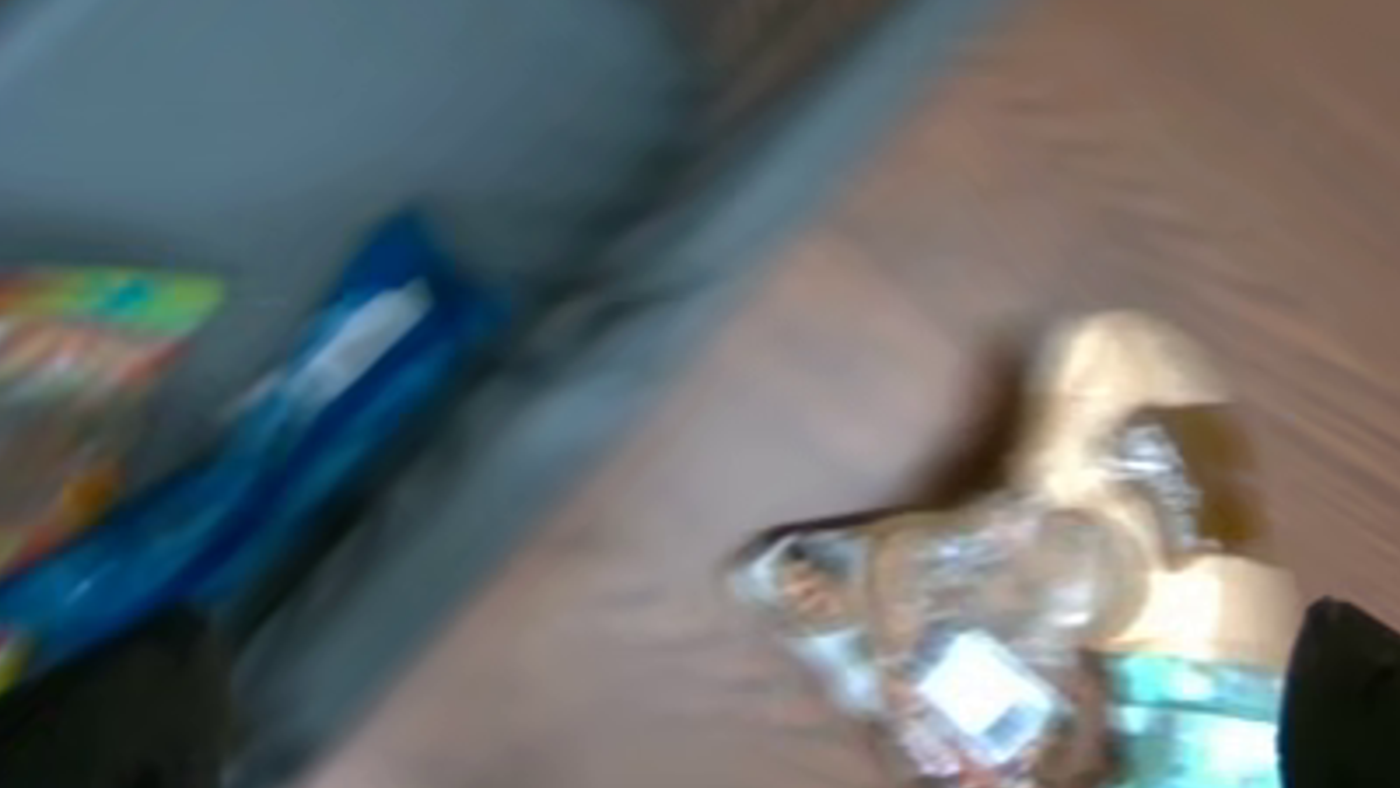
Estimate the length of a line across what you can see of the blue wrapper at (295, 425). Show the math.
Real size ≈ 19.4 cm
Edge pixels: (44, 660), (459, 273)
Size in the image = √((459 − 44)² + (660 − 273)²) = 567 px
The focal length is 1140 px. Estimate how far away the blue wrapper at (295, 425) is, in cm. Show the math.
Depth = focal length × real size / size in the image = 1140 × 19.4 / 567 = 39.0 cm
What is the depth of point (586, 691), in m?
0.463
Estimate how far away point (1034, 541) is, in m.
0.444
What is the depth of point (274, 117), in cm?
44.6
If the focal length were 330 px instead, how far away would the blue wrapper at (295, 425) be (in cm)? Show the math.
Depth = focal length × real size / size in the image = 330 × 19.4 / 567 = 11.3 cm
